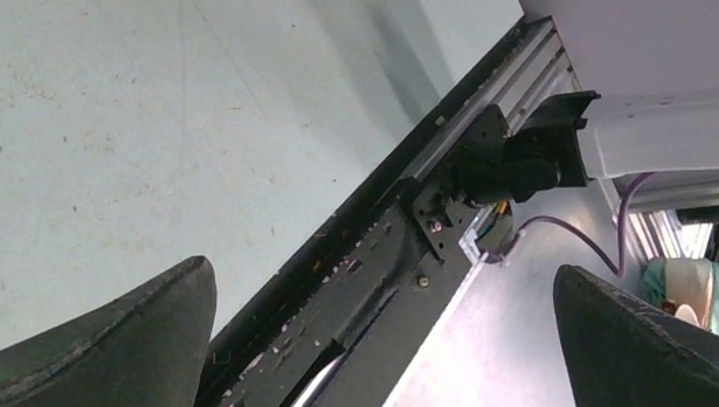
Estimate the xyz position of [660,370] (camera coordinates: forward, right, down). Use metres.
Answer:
(0.087, 0.046, 0.025)

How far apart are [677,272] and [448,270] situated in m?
0.49

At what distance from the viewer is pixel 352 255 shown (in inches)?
19.69

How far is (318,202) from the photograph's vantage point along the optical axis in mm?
486

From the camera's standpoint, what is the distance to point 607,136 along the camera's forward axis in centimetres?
46.4

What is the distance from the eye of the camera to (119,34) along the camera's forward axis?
0.39m

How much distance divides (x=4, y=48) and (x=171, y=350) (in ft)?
0.99

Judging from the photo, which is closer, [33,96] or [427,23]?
[33,96]

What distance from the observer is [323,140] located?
19.62 inches

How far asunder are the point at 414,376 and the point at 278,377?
0.15 meters

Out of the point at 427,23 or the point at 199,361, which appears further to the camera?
the point at 427,23

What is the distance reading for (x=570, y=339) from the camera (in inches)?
5.13

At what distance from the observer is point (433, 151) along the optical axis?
1.918 feet

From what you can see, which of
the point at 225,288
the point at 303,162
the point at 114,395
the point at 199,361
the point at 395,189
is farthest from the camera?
the point at 395,189

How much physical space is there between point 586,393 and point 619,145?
38.7cm

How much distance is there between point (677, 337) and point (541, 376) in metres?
0.63

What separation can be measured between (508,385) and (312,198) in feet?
1.05

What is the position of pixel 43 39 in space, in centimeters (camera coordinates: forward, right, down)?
(36.0, -18.9, -9.8)

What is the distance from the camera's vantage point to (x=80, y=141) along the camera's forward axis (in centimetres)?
36.7

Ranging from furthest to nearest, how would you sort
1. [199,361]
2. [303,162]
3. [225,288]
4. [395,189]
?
[395,189]
[303,162]
[225,288]
[199,361]

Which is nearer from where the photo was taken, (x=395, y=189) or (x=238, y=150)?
(x=238, y=150)

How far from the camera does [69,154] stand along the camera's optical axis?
36.2cm

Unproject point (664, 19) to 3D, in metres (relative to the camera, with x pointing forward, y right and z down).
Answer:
(0.707, 0.378, -0.227)
